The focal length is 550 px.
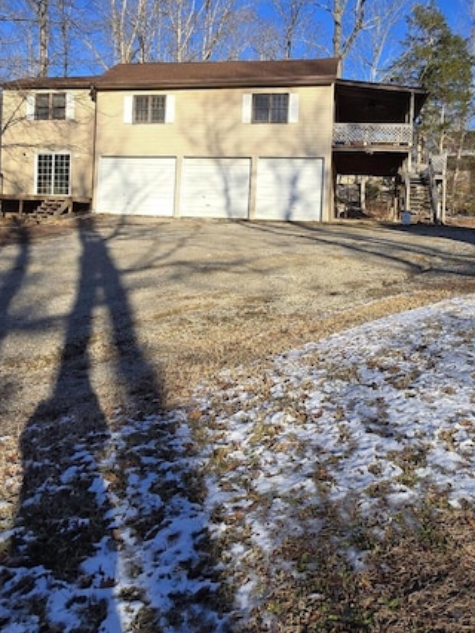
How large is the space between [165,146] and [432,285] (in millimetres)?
14172

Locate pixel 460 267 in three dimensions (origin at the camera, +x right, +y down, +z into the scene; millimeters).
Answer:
(4052, -962, 9923)

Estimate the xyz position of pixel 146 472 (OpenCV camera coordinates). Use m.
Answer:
(-0.54, 0.89, 3.44)

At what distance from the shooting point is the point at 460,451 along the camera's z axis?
329cm

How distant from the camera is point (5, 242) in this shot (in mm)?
13459

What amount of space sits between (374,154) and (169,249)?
1174 cm

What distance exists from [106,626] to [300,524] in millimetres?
964

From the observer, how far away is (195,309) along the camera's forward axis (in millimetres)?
7291

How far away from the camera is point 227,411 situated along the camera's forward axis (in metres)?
4.17

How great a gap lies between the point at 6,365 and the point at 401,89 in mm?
16977

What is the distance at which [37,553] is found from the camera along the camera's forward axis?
2803mm

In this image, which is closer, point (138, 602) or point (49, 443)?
point (138, 602)

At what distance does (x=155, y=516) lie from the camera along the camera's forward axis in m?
3.01

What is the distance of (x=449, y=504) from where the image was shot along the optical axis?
284 centimetres

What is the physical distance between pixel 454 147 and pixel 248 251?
1026 inches

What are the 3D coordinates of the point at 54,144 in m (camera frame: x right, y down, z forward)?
(-7.34, -6.98, 20.98)

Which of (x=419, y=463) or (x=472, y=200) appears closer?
(x=419, y=463)

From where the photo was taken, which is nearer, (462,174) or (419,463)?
(419,463)

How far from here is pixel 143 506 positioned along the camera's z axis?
3106 mm

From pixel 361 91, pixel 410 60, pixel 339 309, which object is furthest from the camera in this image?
pixel 410 60

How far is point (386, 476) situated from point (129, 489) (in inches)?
55.8

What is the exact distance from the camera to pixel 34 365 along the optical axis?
5.53 meters

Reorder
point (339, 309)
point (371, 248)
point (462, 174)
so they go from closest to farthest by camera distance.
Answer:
point (339, 309) < point (371, 248) < point (462, 174)
